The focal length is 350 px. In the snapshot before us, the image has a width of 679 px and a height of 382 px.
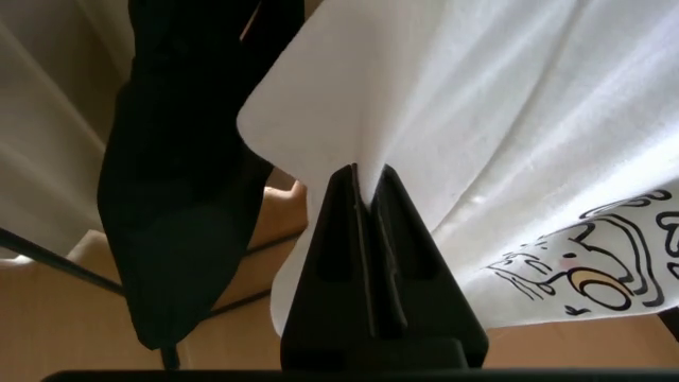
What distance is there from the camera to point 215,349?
3.660ft

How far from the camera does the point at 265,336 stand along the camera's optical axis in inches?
45.05

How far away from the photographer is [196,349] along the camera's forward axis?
1.11 meters

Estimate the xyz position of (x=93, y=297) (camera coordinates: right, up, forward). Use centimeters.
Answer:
(-82.7, -36.4, 116.8)

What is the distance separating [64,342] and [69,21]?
102.2 cm

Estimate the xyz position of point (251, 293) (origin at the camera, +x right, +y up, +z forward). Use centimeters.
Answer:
(-29.1, -35.6, 119.9)

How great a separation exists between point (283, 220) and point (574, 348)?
1.15 meters

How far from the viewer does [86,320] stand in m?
1.13

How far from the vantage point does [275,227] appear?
132.3 cm

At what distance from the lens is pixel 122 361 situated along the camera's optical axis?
42.47 inches

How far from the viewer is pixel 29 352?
3.508ft

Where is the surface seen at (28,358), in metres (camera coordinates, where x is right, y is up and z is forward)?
(-0.952, -0.517, 1.061)

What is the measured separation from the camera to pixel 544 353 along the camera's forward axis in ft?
3.89

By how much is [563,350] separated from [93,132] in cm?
156.4

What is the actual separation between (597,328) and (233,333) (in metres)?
1.30

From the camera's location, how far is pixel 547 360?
117.6 cm
